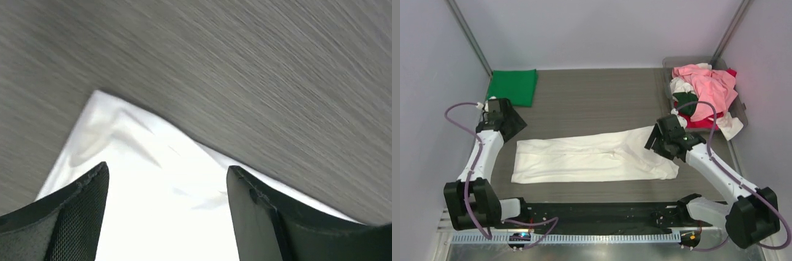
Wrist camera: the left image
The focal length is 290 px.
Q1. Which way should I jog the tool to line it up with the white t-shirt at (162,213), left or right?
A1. left

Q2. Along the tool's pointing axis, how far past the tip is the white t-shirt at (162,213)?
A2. 0.037m

